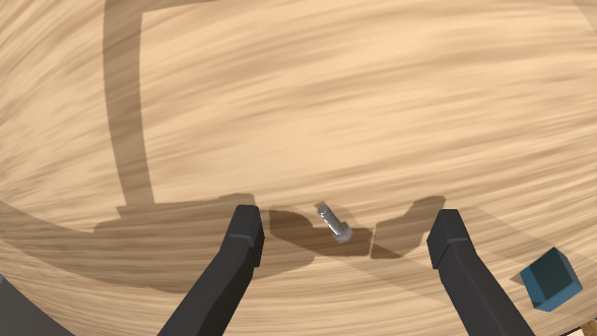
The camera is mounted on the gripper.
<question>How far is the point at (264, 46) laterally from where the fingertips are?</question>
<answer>left by 34 millimetres</answer>
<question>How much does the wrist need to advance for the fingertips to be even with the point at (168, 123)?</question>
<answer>approximately 10 millimetres</answer>
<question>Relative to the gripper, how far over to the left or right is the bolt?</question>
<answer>left by 5 millimetres</answer>
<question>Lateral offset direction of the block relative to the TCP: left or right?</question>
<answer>right</answer>
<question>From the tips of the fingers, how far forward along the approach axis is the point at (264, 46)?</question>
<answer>approximately 12 millimetres</answer>
